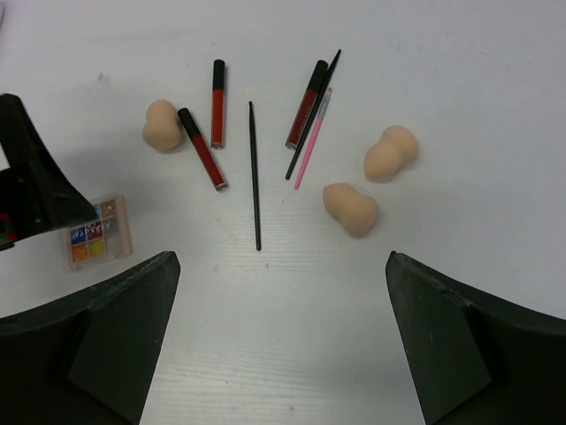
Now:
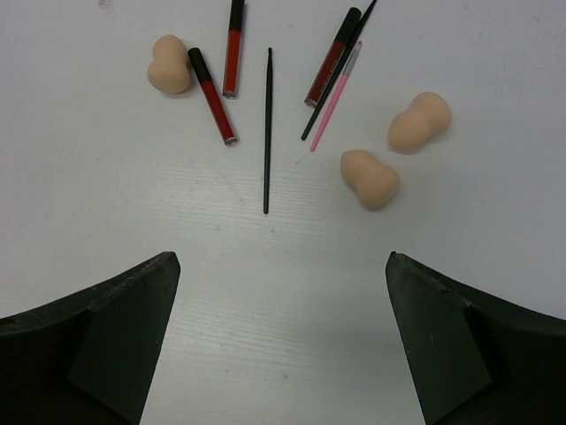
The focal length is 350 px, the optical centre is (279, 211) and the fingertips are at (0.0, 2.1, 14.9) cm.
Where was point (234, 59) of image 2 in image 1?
[219, 114]
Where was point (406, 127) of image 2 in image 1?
[379, 158]
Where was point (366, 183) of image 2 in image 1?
[349, 213]
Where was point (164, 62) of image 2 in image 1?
[156, 123]
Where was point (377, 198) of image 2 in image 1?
[360, 226]
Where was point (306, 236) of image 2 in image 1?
[298, 268]
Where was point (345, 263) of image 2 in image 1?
[338, 290]
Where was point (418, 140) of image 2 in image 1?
[391, 168]
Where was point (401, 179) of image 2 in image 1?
[381, 206]
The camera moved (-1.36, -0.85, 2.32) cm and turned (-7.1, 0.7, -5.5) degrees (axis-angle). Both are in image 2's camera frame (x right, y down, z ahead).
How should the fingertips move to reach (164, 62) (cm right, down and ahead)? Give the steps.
Same point in image 1: (156, 123)
Lens distortion: small
Corrected for the turn = (156, 123) rotated by (7.1, -0.7, 5.5) degrees = (157, 62)
Disparity in x = 157 − 164 = -7 px, too small to triangulate
Estimated depth ≈ 31.7 cm
Right of the camera ≈ -10.6 cm
Down from the camera ≈ -13.6 cm
From the fingertips = (right, down, depth) − fingertips = (-10.6, -13.6, 31.7) − (0.0, 2.1, 14.9) = (-10.6, -15.7, 16.8) cm
Would the fingertips close on that exact spot? no
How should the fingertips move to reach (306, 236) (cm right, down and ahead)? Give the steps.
Same point in image 1: (298, 268)
Lens distortion: small
Corrected for the turn = (298, 268) rotated by (7.1, -0.7, 5.5) degrees = (290, 226)
Disparity in x = 290 − 306 = -16 px
Pixels from centre = 290 − 279 = 11 px
Depth = (focal length × move right − pixels from centre × move ahead) ÷ disparity = (350 × (-1.36) − 11 × 2.32) ÷ (-16) = (-476 − 25.52) ÷ (-16) = -501.52 ÷ (-16) = 31.3 cm
Right of the camera = (x − centre x) × depth ÷ focal length = (306 − 279) × 31.3 ÷ 350 = 2.4 cm
Down from the camera = (y − centre y) × depth ÷ focal length = (236 − 211) × 31.3 ÷ 350 = 2.2 cm
From the fingertips = (right, down, depth) − fingertips = (2.4, 2.2, 31.3) − (0.0, 2.1, 14.9) = (2.4, 0.1, 16.4) cm
Would the fingertips close on that exact spot? no
